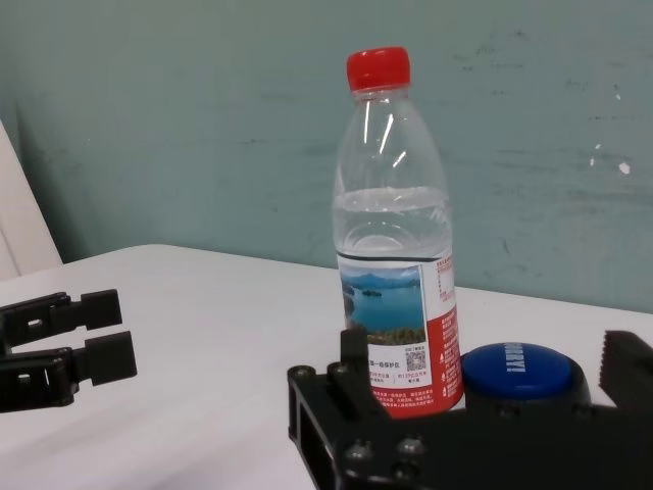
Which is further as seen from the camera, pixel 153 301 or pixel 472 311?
pixel 153 301

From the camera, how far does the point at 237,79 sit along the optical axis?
784mm

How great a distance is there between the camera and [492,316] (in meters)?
0.556

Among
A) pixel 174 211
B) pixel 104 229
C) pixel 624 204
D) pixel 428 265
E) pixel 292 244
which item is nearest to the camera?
pixel 428 265

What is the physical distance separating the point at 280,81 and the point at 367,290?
0.487 m

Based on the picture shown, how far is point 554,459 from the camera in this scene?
0.352ft

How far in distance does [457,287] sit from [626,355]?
486 millimetres

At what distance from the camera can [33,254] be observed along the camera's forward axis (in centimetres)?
105.4

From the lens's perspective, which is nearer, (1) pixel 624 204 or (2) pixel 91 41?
(1) pixel 624 204

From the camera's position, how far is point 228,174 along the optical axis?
0.846m

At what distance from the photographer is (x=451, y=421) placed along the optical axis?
11.9 centimetres

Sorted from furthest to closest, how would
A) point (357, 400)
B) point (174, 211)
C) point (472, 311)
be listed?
point (174, 211) > point (472, 311) > point (357, 400)

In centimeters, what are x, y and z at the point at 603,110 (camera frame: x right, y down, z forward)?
(22.1, -11.8, 51.4)

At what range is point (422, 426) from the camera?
11.7 cm

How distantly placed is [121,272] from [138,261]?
0.154ft

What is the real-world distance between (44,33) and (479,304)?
35.36 inches

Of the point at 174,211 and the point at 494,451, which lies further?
the point at 174,211

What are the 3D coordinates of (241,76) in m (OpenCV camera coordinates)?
(-0.118, -0.223, 0.778)

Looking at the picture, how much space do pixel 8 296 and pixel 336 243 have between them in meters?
0.611

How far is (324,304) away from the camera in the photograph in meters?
0.630

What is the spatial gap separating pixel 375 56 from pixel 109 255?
0.750 m

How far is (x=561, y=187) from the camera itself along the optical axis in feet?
1.812

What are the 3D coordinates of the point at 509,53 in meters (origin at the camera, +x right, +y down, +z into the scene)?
(0.154, -0.177, 0.552)
